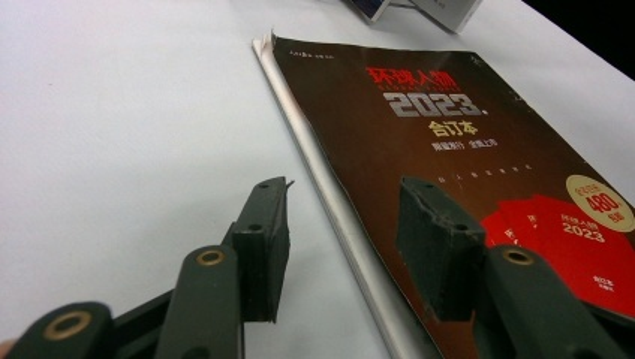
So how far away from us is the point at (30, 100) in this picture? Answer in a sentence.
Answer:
The z-distance from the camera to the point at (30, 100) is 5.5 inches.
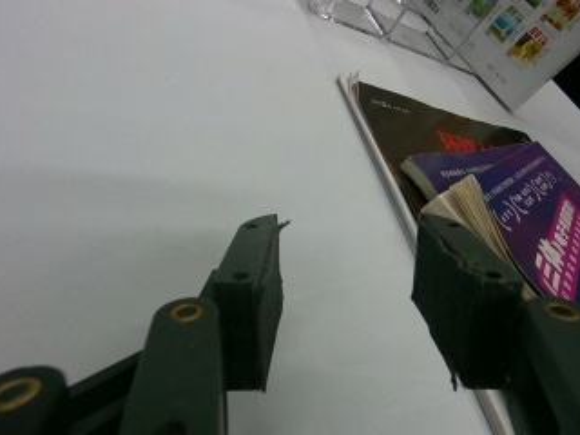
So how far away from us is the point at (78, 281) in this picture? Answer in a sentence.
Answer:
The z-distance from the camera to the point at (78, 281) is 4.4 inches.
